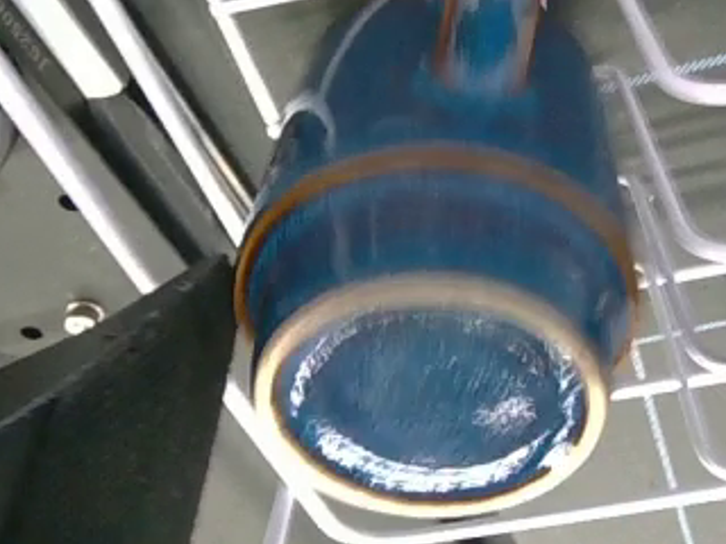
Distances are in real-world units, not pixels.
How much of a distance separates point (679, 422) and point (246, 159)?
18.4cm

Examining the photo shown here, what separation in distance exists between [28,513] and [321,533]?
0.292m

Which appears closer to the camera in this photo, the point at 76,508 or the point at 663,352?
the point at 76,508

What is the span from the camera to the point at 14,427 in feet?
0.297

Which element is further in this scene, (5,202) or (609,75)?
(5,202)

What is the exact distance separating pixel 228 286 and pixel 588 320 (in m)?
0.059

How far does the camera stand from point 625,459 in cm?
33.2

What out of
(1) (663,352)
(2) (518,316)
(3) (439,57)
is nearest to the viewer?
(2) (518,316)

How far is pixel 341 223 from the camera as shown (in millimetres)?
132

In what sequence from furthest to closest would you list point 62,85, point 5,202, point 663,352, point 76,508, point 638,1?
point 663,352, point 5,202, point 62,85, point 638,1, point 76,508

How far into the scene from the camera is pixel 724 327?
0.275 metres

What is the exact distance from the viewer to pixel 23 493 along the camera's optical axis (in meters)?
0.090

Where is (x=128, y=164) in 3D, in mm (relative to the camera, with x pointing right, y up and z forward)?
(-59, 28, 236)

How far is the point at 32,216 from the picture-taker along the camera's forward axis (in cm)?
24.6

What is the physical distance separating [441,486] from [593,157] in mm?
59

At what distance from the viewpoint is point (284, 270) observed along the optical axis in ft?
0.440

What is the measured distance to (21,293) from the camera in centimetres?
26.7

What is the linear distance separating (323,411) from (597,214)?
0.169 feet

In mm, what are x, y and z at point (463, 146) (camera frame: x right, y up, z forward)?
(16, 19, 135)

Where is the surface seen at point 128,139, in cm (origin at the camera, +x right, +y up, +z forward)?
(-5.7, 3.3, 23.0)

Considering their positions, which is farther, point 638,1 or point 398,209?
point 638,1

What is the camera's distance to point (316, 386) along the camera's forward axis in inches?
5.29

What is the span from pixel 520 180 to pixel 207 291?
51 millimetres
